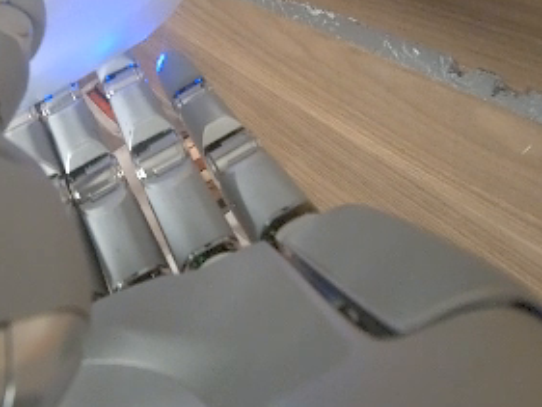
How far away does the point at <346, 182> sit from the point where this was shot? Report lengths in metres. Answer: About 0.458 metres.
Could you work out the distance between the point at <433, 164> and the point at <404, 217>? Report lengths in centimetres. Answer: About 7.1 centimetres.
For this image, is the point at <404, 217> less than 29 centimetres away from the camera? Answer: No.
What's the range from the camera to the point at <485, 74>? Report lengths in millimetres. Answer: About 292 millimetres.
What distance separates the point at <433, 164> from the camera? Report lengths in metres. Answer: About 0.364 metres.
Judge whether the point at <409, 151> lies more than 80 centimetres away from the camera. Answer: No.
